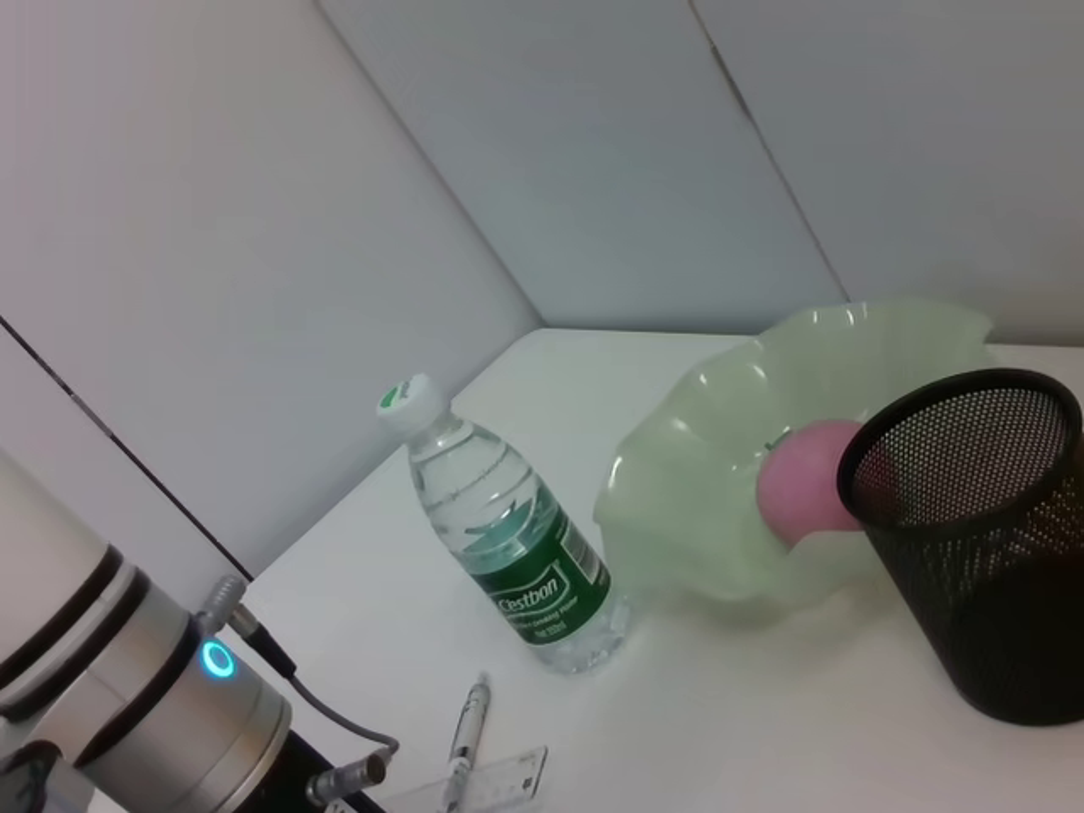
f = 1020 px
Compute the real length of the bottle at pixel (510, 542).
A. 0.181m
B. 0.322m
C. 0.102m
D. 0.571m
A.
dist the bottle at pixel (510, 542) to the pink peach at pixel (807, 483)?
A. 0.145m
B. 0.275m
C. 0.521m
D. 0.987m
A.
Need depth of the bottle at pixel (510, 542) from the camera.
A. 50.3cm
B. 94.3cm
A.
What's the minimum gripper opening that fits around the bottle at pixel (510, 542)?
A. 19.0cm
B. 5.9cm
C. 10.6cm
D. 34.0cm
B.
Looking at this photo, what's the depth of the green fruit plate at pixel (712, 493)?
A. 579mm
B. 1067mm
A.
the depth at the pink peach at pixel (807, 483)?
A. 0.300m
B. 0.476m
B.
